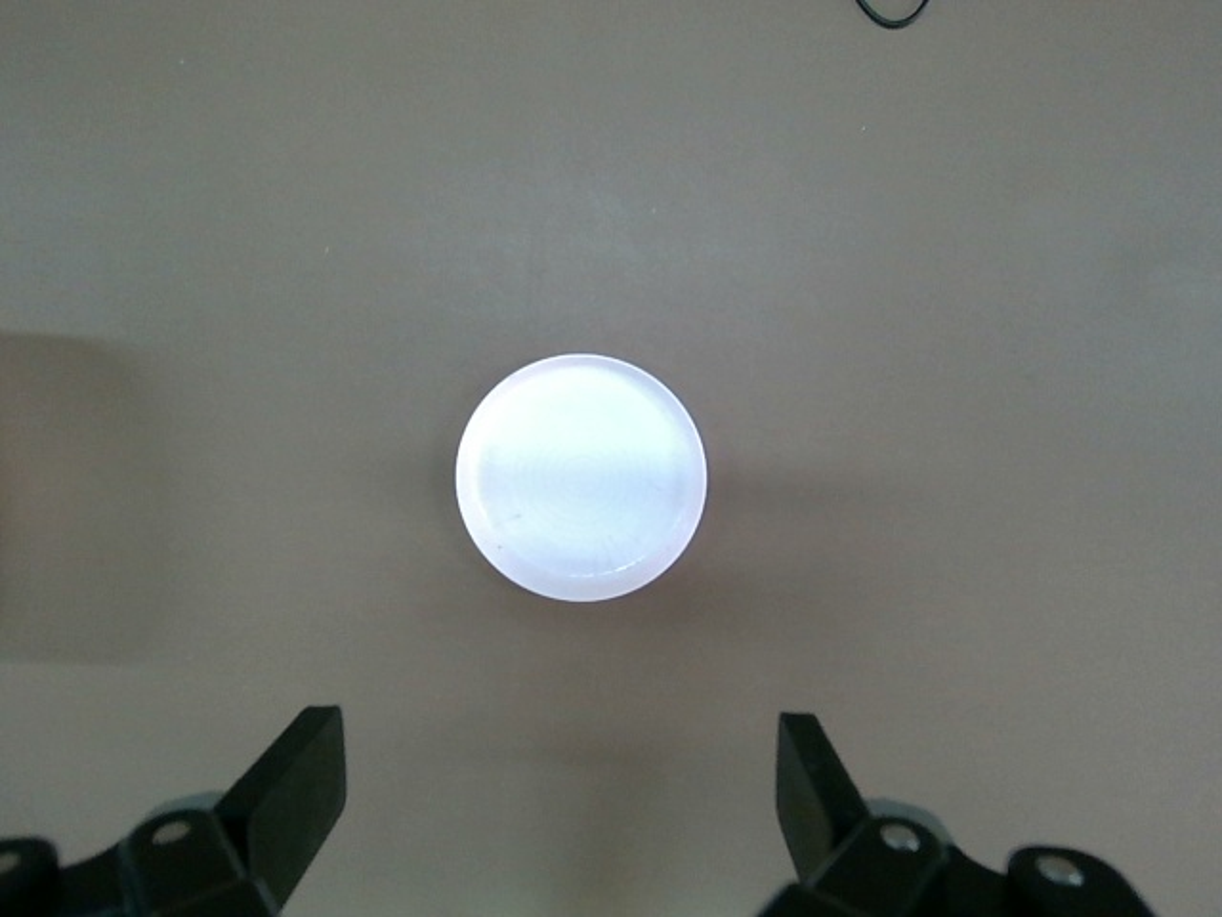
The real width of the pink plate is roughly 7.3 inches.
From the viewpoint of this photo, the pink plate is 21.7 inches away.
